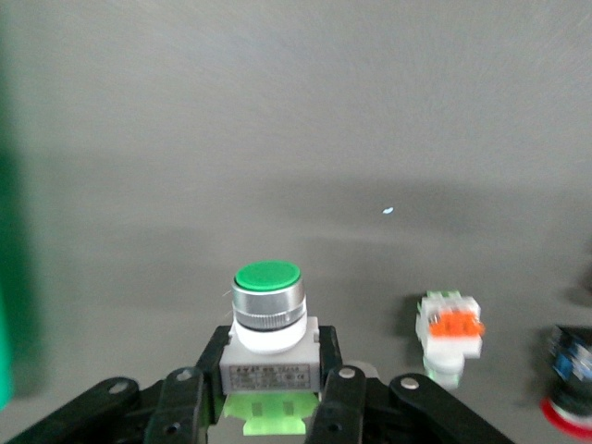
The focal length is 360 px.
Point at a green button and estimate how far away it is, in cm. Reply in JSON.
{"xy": [265, 275], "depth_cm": 13.4}
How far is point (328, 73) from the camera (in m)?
0.22
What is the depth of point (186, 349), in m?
0.29
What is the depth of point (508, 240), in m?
0.25
